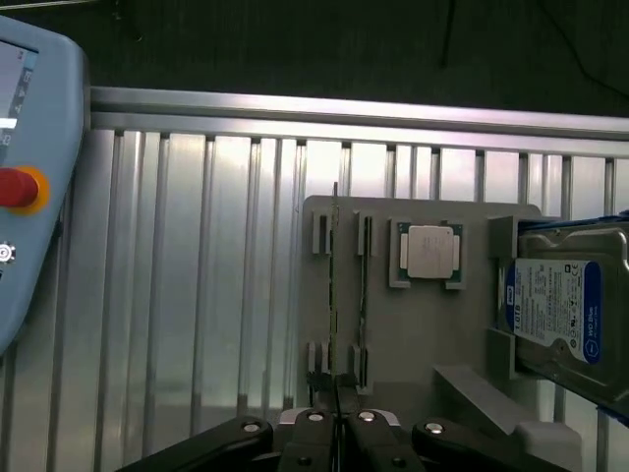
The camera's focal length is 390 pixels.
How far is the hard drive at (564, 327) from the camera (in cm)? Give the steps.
Physical size ≈ 10.4 cm
Opposite edges: (564, 223), (564, 386)
Apparent size = 386 − 223 = 163 px
Distance = focal length × physical size / apparent size = 390 × 10.4 / 163 = 24.9 cm
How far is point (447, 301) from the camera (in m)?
0.330
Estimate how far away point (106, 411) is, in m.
0.327
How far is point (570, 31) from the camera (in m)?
1.244
